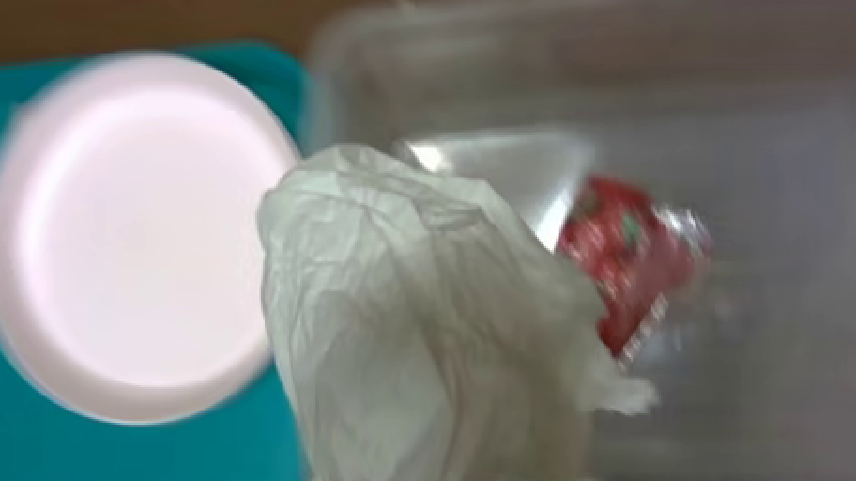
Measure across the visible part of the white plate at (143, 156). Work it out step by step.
Actual size ≈ 18.3 cm
Opposite edges: (105, 420), (156, 55)
Size in pixels = √((156 − 105)² + (420 − 55)²) = 369 px
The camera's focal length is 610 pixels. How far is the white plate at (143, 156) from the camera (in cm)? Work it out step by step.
Distance = focal length × actual size ÷ size in pixels = 610 × 18.3 ÷ 369 = 30.3 cm
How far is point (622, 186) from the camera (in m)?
0.252
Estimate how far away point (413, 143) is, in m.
0.282
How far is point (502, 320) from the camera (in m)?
0.101
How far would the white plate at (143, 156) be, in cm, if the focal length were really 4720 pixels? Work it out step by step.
Distance = focal length × actual size ÷ size in pixels = 4720 × 18.3 ÷ 369 = 234.1 cm
